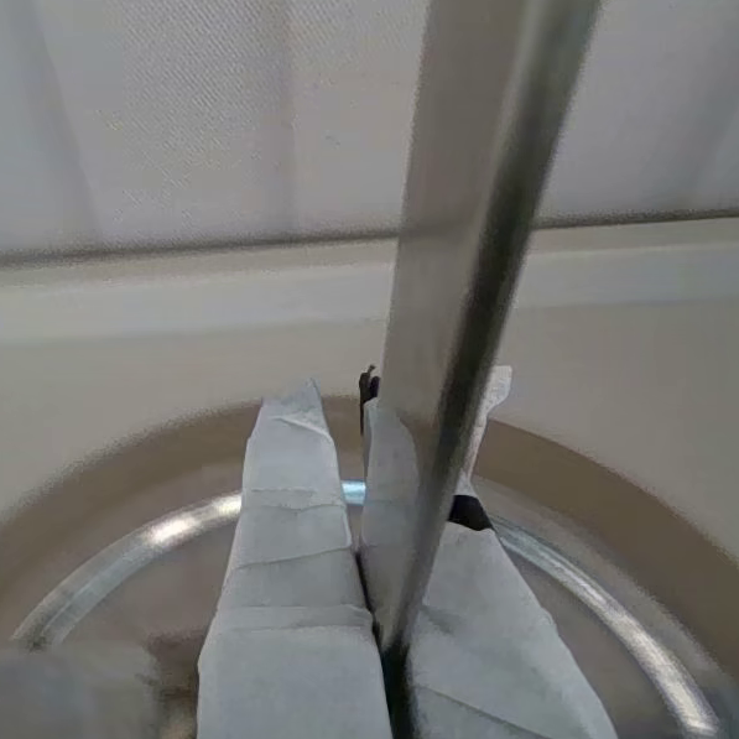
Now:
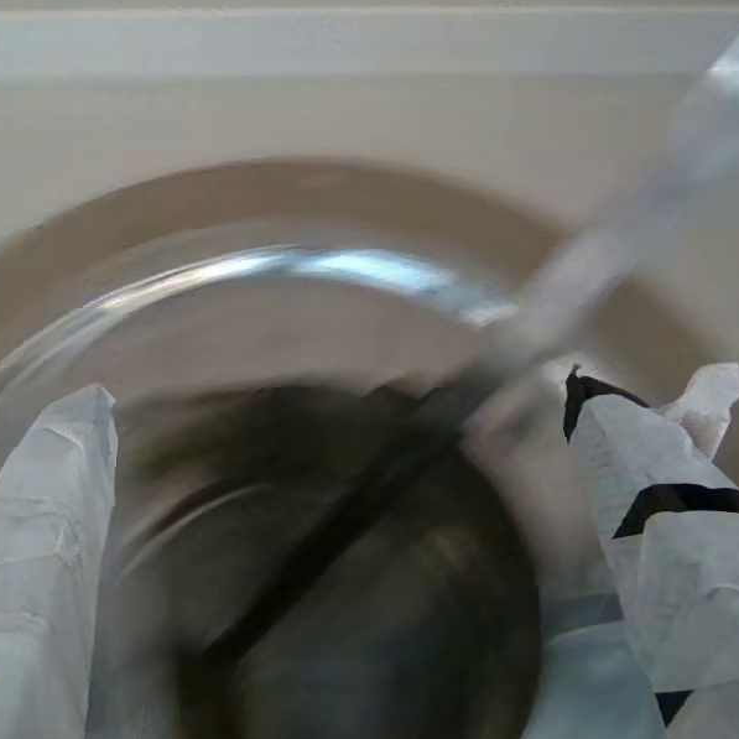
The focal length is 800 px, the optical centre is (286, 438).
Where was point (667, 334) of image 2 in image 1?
[677, 541]
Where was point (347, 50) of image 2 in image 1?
[348, 297]
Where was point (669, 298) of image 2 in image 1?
[673, 506]
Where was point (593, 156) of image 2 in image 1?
[582, 377]
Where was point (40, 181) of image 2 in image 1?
[72, 428]
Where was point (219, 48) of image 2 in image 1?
[233, 303]
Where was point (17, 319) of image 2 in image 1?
[52, 562]
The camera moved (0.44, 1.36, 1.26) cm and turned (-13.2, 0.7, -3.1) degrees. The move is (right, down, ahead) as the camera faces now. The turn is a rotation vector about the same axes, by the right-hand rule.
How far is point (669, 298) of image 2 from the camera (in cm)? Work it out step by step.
Same point in image 1: (673, 506)
Lens distortion: small
With the camera's turn undone = (673, 506) rotated by (13.2, -0.7, 3.1) degrees = (663, 342)
Shift in y = 342 − 298 = 44 px
Pixels from centre = 342 − 438 = -96 px
Depth = (focal length × move down − pixels from centre × move ahead) ÷ shift = (800 × 1.36 − (-96) × 1.26) ÷ 44 = (1088 − (-120.96)) ÷ 44 = 1208.96 ÷ 44 = 27.5 cm
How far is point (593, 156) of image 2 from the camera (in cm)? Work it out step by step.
Same point in image 1: (582, 377)
Lens distortion: small
With the camera's turn undone = (582, 377) rotated by (13.2, -0.7, 3.1) degrees = (592, 203)
Shift in y = 203 − 156 = 47 px
Pixels from centre = 203 − 438 = -235 px
Depth = (focal length × move down − pixels from centre × move ahead) ÷ shift = (800 × 1.36 − (-235) × 1.26) ÷ 47 = (1088 − (-296.1)) ÷ 47 = 1384.1 ÷ 47 = 29.4 cm
